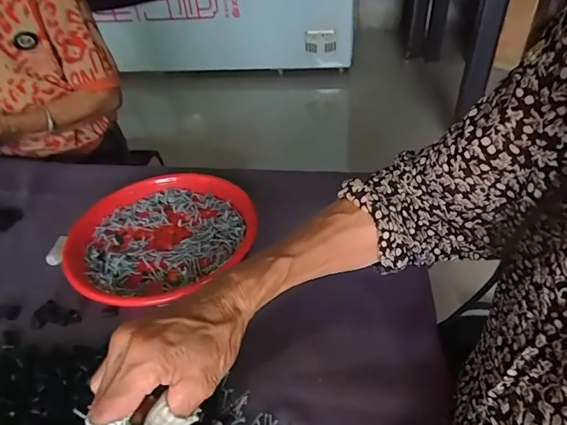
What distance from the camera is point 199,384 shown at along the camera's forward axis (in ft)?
0.77

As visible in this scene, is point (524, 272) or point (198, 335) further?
point (524, 272)

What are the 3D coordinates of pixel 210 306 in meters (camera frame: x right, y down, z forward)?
(-0.046, 0.060, 0.256)

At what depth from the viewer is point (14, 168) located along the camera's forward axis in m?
0.68

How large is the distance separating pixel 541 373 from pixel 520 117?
0.16m

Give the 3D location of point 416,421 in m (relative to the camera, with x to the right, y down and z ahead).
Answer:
(0.117, 0.183, 0.353)

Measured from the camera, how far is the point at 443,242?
0.37 metres

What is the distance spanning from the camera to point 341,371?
39.1 cm

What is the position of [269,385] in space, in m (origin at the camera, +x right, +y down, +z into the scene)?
(-0.013, 0.165, 0.382)

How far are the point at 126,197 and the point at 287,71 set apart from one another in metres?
1.83

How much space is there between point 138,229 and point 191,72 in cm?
191.4

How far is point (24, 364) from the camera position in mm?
396

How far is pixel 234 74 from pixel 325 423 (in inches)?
87.32

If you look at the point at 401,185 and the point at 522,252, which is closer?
the point at 522,252

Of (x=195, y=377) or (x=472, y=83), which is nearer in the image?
(x=195, y=377)

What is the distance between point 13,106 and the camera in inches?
27.90

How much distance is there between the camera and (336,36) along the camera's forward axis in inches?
75.45

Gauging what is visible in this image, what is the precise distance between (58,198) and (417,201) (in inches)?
21.07

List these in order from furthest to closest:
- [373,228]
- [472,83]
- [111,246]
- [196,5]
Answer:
[196,5], [472,83], [111,246], [373,228]

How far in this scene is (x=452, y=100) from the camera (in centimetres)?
232.5

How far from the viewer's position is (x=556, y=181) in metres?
0.25

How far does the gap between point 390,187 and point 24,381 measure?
0.38 meters

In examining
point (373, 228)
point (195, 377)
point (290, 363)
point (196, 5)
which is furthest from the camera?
point (196, 5)
